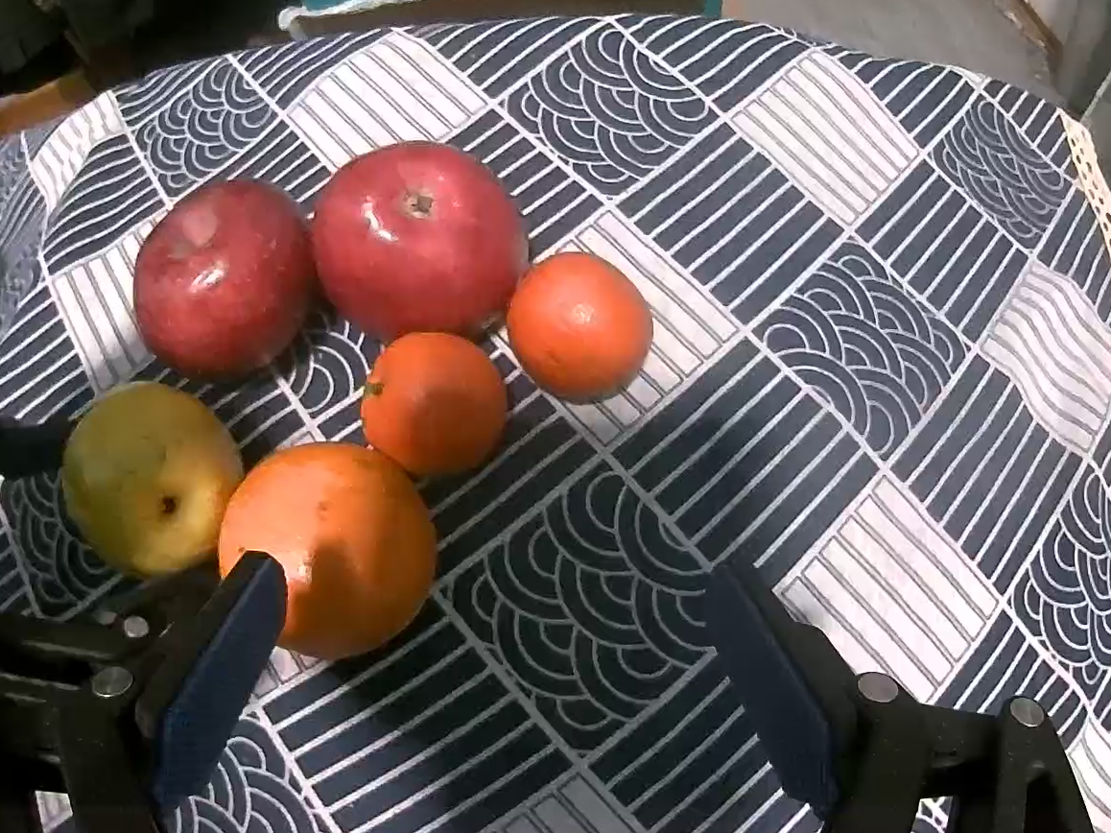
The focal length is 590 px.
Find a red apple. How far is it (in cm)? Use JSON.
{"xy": [414, 228], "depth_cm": 16.8}
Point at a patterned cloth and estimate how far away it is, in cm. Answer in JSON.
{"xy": [531, 805], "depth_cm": 14.5}
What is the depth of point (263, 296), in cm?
17.6
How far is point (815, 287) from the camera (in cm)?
20.4
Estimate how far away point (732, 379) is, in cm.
19.8
